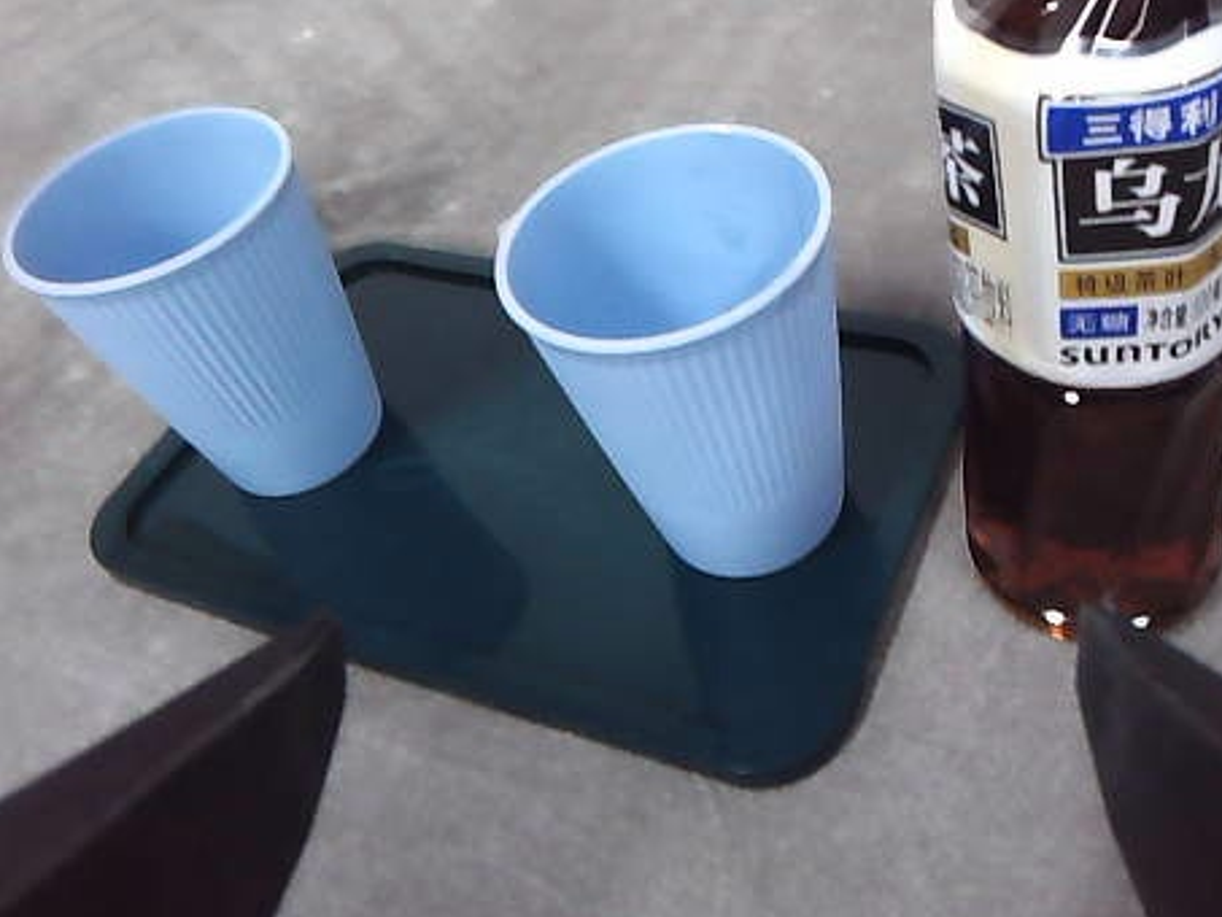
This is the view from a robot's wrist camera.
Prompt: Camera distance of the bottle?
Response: approx. 19.7 cm

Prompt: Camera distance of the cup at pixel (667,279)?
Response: approx. 33.6 cm

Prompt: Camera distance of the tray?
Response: approx. 36.5 cm

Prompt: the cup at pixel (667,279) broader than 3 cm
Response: yes

